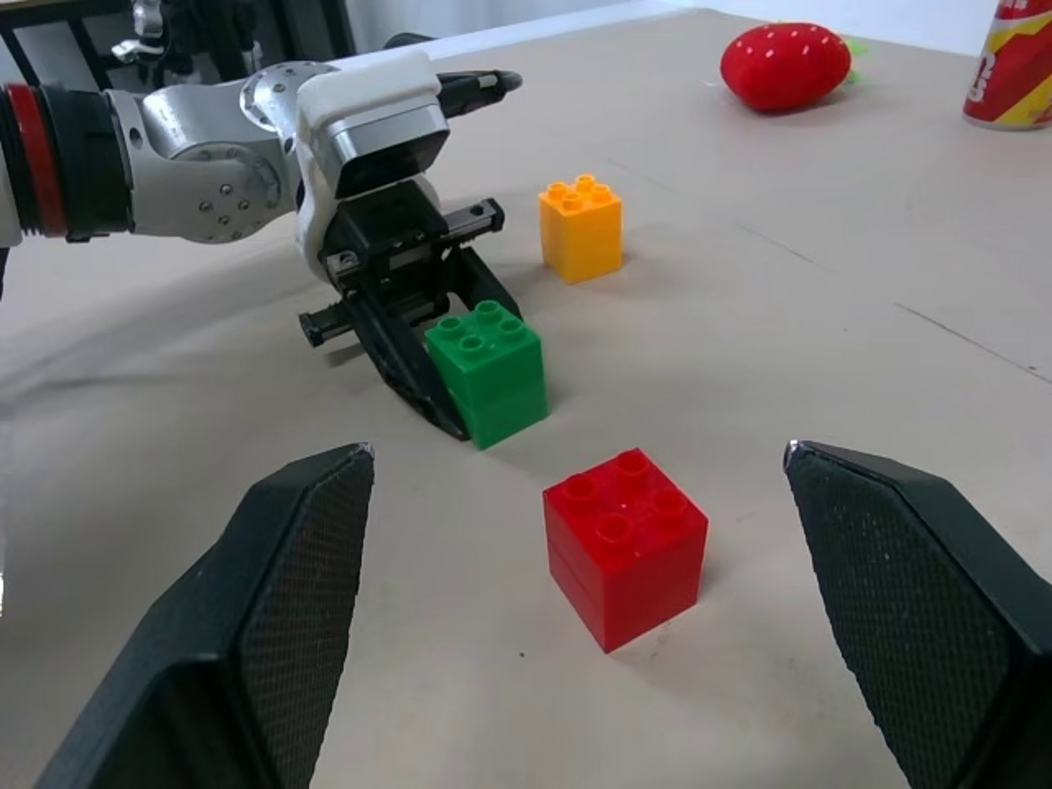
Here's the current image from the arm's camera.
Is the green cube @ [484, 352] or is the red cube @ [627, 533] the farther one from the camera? green cube
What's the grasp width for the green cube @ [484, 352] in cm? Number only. 3.6
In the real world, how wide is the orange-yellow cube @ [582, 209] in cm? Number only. 3.9
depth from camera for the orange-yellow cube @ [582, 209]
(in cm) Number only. 30.4
